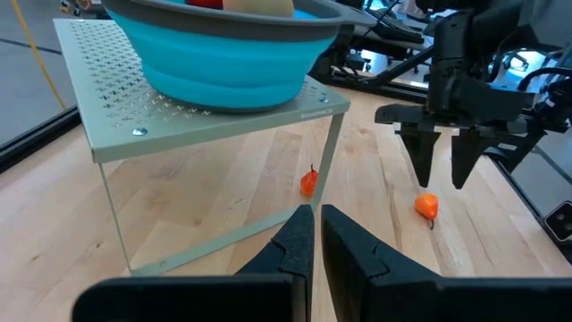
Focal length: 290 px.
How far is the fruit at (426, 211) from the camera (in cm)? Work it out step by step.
Physical size ≈ 2.8 cm
Endpoints: (416, 211), (438, 211)
Size in pixels = 438 − 416 = 22 px
Depth = focal length × physical size ÷ size in pixels = 290 × 2.8 ÷ 22 = 36.9 cm
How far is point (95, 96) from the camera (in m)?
0.227
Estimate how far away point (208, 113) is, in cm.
23.2
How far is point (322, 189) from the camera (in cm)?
37.3
